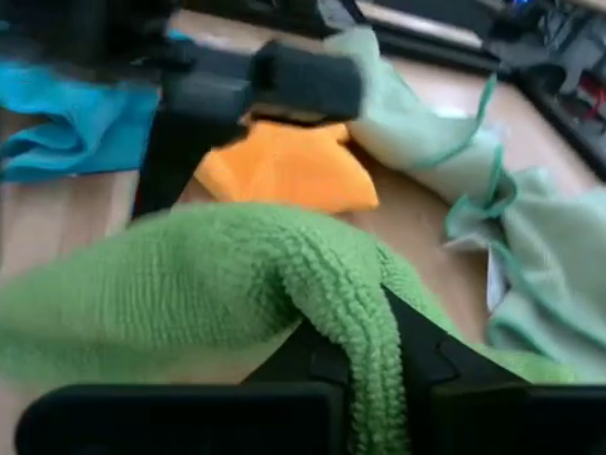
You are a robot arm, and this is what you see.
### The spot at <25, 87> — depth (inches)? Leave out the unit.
10.4

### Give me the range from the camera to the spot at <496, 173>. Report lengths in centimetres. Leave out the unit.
30.9

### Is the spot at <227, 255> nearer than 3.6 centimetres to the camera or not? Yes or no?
No

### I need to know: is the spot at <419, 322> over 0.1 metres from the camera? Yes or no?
No

